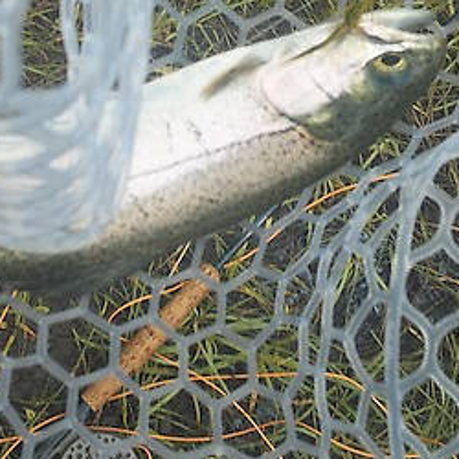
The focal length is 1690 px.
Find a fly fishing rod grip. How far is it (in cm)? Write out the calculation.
Location: (153, 336)
Edge pixels: (89, 406), (215, 268)
Size in pixels = sqrt((215 - 89)^2 + (406 - 268)^2) = 187 px
True size ≈ 15.5 cm
Depth = focal length * true size / size in pixels = 1690 * 15.5 / 187 = 140.1 cm
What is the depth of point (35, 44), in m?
1.45
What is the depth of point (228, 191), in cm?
115.6
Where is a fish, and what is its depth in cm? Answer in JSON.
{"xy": [173, 166], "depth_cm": 113.9}
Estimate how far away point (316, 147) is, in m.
1.17
